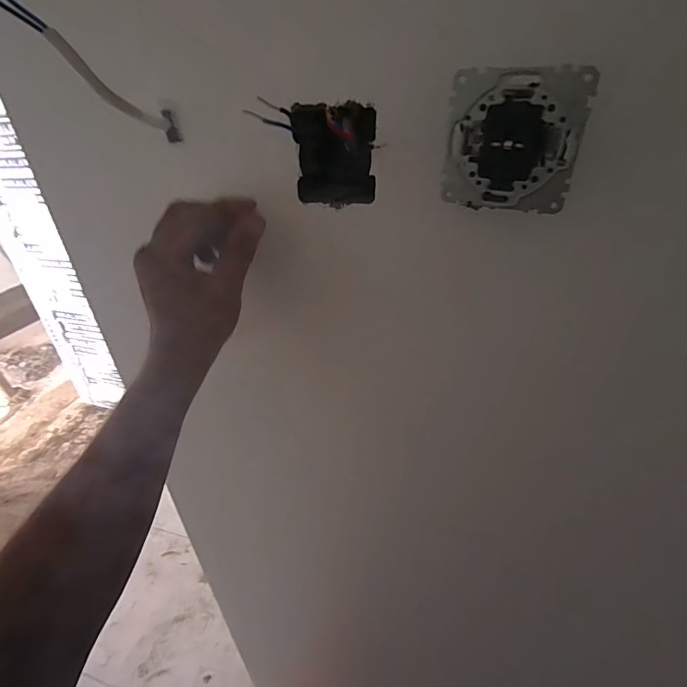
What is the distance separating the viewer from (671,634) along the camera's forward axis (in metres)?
0.584

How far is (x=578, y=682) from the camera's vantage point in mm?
706

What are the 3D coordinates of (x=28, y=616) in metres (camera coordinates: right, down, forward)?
(-0.191, 0.166, 0.244)

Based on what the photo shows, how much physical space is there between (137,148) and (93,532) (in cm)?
42.7

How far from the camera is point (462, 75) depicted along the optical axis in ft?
0.720

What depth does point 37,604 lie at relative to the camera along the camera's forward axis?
248 mm

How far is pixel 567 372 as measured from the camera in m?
0.770

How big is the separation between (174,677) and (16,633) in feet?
4.693

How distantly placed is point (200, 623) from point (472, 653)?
101.1 cm

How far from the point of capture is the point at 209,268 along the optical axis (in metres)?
0.285

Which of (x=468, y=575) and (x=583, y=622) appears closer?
(x=583, y=622)

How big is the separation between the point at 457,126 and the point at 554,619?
906 mm

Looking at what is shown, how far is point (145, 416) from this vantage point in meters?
0.303

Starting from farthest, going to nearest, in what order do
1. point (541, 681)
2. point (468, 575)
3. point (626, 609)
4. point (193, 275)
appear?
point (468, 575)
point (541, 681)
point (626, 609)
point (193, 275)

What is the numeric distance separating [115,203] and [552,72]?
45.9 cm

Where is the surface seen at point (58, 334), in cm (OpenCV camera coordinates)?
(-160.4, -5.2, 225.8)

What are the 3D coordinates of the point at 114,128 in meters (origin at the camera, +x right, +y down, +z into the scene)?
(-0.258, -0.242, 0.453)

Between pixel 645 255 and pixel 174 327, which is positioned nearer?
pixel 174 327

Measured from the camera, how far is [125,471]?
295mm

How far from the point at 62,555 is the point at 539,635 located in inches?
34.54

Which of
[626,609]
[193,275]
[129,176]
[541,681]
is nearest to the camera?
[193,275]

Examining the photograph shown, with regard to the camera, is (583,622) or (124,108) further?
(583,622)

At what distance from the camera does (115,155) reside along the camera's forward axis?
46.9cm
